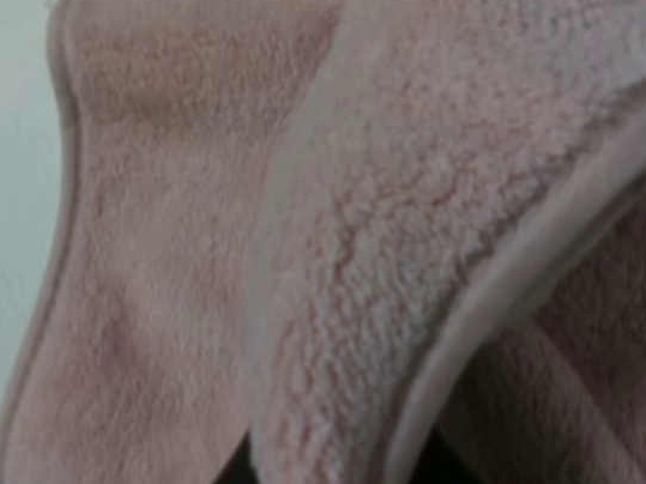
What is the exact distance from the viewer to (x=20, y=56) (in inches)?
9.02

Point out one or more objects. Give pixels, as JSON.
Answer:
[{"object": "towel", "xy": [163, 253]}]

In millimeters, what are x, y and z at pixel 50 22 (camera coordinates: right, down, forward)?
(-82, -67, 222)

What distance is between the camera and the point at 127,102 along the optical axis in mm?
209

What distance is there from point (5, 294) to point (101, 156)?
0.054 m

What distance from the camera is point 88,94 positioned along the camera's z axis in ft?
0.695

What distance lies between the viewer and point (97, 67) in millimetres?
209

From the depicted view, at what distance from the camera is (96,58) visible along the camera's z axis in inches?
8.24

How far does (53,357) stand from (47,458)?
2.8cm

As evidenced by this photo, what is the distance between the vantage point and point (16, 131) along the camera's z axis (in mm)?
228

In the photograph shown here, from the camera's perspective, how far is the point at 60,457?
202mm

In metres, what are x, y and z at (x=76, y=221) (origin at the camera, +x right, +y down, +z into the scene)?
(-0.072, -0.006, 0.214)

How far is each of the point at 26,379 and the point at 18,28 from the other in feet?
0.358

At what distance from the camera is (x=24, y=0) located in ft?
0.754
